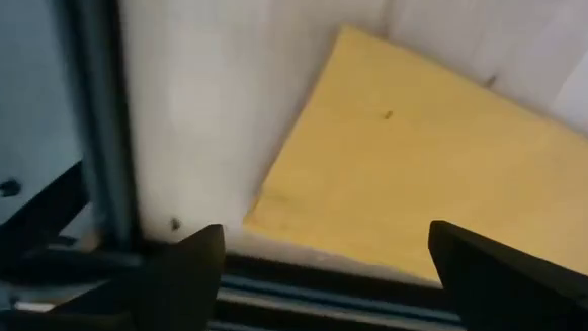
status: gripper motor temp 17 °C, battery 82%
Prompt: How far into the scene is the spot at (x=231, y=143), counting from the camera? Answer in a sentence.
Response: Seen from the camera, the spot at (x=231, y=143) lies at a depth of 19.4 cm.

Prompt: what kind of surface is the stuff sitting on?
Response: A pale, whitish flat surface

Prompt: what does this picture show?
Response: A blurry wrist-camera view of a flat yellow sheet on a pale surface, with dark bars around it and black gripper fingers in front.

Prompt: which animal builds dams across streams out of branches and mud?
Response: Beavers build dams out of branches and mud.

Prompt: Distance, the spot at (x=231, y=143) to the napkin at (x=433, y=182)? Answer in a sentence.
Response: The estimated distance from the napkin at (x=433, y=182) to the spot at (x=231, y=143) is 12.2 cm.

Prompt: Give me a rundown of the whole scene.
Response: A flat yellow sheet, maybe cloth or paper, lies on a pale surface and runs off the right side of the view. Dark bars run along the left and bottom, and two black gripper fingers poke in from the bottom. The picture is quite blurry.

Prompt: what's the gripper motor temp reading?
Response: 17 °C

